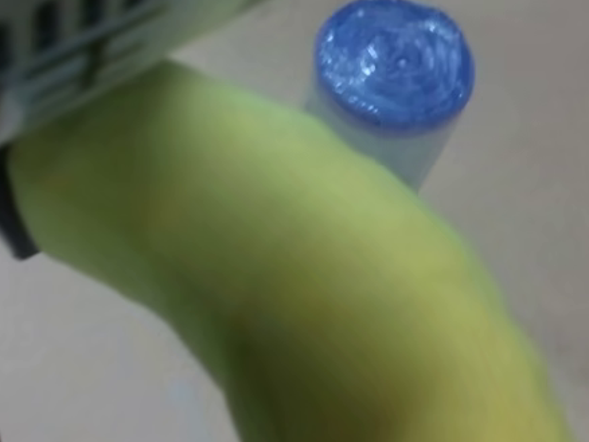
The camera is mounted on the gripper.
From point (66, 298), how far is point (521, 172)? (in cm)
Somewhere around 23.7 centimetres.
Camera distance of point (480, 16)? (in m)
I'd estimate 0.473 metres.
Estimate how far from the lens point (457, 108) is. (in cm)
30.2 centimetres.
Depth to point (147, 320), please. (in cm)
The depth is 36.2 centimetres.
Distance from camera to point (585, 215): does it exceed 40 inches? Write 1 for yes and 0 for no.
0
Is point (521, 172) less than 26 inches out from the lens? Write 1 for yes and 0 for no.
1
